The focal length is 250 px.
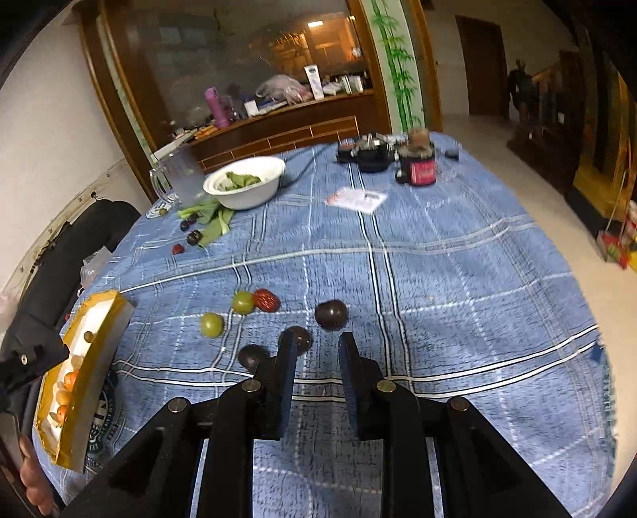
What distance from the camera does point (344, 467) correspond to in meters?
0.13

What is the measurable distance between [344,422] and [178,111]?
1640 mm

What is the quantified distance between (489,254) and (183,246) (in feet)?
1.51

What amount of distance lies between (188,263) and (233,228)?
92 mm

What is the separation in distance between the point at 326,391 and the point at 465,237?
22.0 centimetres

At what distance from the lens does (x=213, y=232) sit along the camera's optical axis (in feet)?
1.27

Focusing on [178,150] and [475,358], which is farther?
[178,150]

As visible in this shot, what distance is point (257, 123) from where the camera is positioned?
92.6 cm

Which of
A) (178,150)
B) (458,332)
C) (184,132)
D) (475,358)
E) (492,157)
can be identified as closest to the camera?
(475,358)

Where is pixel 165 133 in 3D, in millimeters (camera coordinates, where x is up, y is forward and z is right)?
(852, 1087, -898)

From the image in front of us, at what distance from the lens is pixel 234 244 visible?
1.111ft

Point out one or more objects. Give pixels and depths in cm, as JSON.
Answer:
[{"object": "red jar", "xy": [418, 167], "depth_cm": 31.5}, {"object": "red date", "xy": [266, 300], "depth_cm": 23.9}]

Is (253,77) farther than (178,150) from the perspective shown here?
Yes

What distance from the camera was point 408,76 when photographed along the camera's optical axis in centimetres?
80.2

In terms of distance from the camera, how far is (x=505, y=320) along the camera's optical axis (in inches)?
6.35

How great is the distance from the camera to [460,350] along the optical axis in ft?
0.52

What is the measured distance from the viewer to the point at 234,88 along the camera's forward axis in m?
0.94

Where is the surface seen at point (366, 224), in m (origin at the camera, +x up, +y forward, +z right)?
(0.063, 0.300, 0.066)
